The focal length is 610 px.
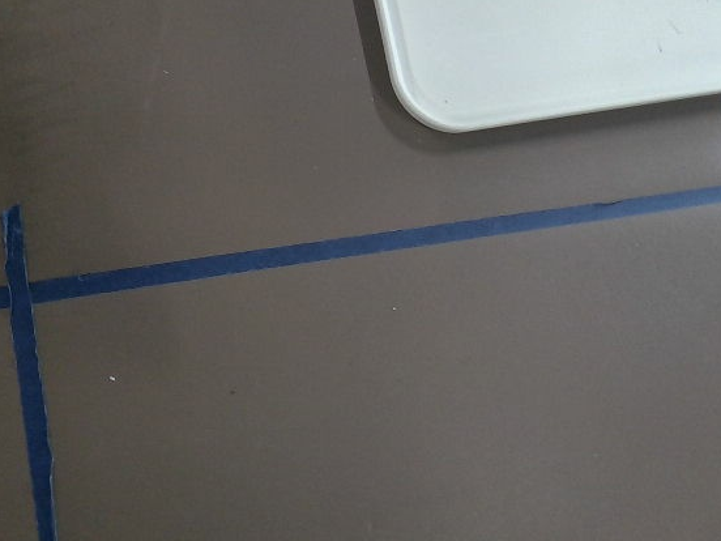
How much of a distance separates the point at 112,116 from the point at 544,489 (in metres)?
0.286

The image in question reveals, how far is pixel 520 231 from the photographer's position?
0.329 meters

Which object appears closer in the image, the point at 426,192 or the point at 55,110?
the point at 55,110

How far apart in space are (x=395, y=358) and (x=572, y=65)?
19.3 centimetres

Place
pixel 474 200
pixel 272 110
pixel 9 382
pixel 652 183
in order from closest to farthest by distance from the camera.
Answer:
1. pixel 9 382
2. pixel 272 110
3. pixel 474 200
4. pixel 652 183

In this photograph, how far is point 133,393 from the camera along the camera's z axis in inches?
10.91

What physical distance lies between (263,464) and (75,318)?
0.110m

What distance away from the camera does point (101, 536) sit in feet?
0.883

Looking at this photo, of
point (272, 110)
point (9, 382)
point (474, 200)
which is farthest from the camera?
point (474, 200)

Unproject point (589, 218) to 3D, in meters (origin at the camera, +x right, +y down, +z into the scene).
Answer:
(0.128, -0.029, 0.340)

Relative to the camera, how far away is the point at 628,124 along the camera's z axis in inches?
13.80

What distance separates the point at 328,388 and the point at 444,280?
0.082 meters

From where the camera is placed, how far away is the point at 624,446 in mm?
335

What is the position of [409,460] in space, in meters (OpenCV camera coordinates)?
(0.024, 0.095, 0.305)

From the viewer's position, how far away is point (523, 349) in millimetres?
325

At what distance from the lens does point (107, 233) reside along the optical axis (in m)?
0.280

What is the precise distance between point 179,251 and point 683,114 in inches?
11.74

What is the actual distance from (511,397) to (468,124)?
0.474 ft

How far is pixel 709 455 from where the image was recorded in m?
0.347

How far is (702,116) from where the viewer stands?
36.3 cm

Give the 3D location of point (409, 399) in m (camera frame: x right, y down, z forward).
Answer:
(0.025, 0.065, 0.308)

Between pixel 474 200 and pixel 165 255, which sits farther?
pixel 474 200
